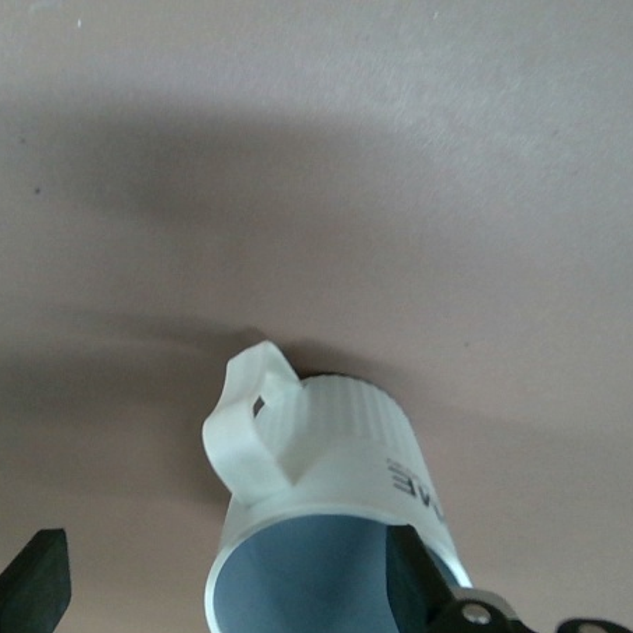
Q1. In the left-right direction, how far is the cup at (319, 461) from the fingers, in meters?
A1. 0.029 m right

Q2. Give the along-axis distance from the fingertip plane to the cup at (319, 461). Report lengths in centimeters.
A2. 1.5 cm

